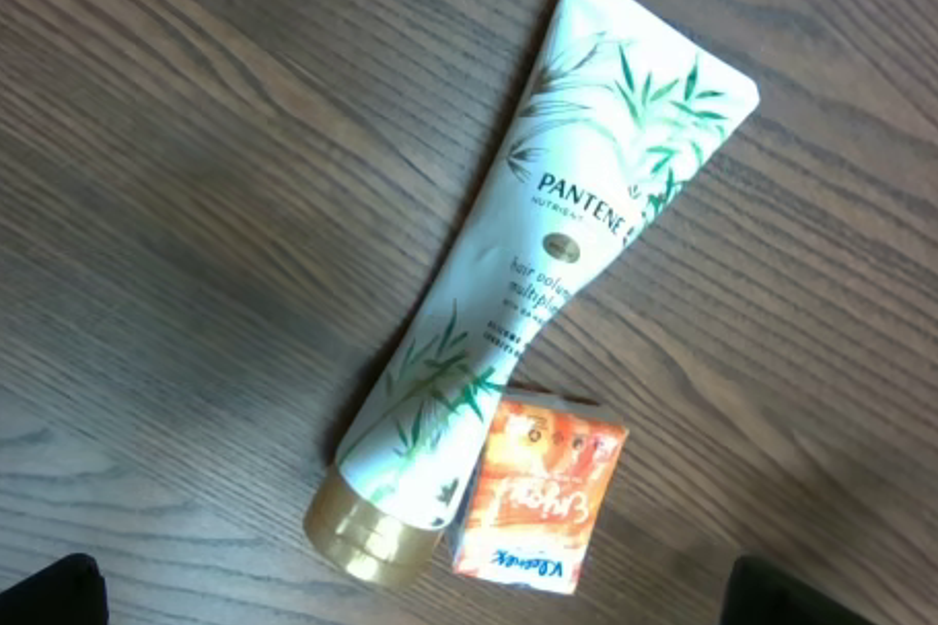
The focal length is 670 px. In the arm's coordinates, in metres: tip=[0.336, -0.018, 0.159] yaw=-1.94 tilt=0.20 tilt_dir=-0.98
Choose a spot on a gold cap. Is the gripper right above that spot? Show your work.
Gold cap: at (383, 549)
Where the gripper would land: (347, 320)
Offset right in the picture ≈ 0.009 m
Offset up in the picture ≈ -0.068 m
Picture right, in the arm's axes = (cos(yaw), sin(yaw)) = (cos(-1.94), sin(-1.94)) = (-0.361, -0.933)
Picture up, in the arm's axes = (-sin(yaw), cos(yaw)) = (0.933, -0.361)
Move = offset right × picture right + offset up × picture up = 0.009 × (-0.361, -0.933) + (-0.068) × (0.933, -0.361) = (-0.067, 0.016) m
Goal = tip + move = (0.336, -0.018) + (-0.067, 0.016) = (0.269, -0.002) m
Distance to move = √((-0.067)² + 0.016²) = 0.069 m
Lined up (within 0.02 m)? 0.069 ≥ 0.02, so no
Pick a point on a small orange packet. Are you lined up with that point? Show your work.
Small orange packet: at (556, 438)
Where the gripper would land: (347, 320)
Offset right in the picture ≈ 0.075 m
Offset up in the picture ≈ -0.039 m
Picture right, in the arm's axes = (cos(yaw), sin(yaw)) = (cos(-1.94), sin(-1.94)) = (-0.361, -0.933)
Picture up, in the arm's axes = (-sin(yaw), cos(yaw)) = (0.933, -0.361)
Move = offset right × picture right + offset up × picture up = 0.075 × (-0.361, -0.933) + (-0.039) × (0.933, -0.361) = (-0.063, -0.056) m
Goal = tip + move = (0.336, -0.018) + (-0.063, -0.056) = (0.273, -0.074) m
Distance to move = √((-0.063)² + (-0.056)²) = 0.084 m
Lined up (within 0.02 m)? 0.084 ≥ 0.02, so no
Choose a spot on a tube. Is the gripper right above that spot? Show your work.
Tube: at (634, 101)
Where the gripper would land: (347, 320)
Offset right in the picture ≈ 0.091 m
Offset up in the picture ≈ 0.077 m
Picture right, in the arm's axes = (cos(yaw), sin(yaw)) = (cos(-1.94), sin(-1.94)) = (-0.361, -0.933)
Picture up, in the arm's axes = (-sin(yaw), cos(yaw)) = (0.933, -0.361)
Move = offset right × picture right + offset up × picture up = 0.091 × (-0.361, -0.933) + 0.077 × (0.933, -0.361) = (0.039, -0.113) m
Goal = tip + move = (0.336, -0.018) + (0.039, -0.113) = (0.375, -0.131) m
Distance to move = √(0.039² + (-0.113)²) = 0.120 m
Lined up (within 0.02 m)? 0.120 ≥ 0.02, so no
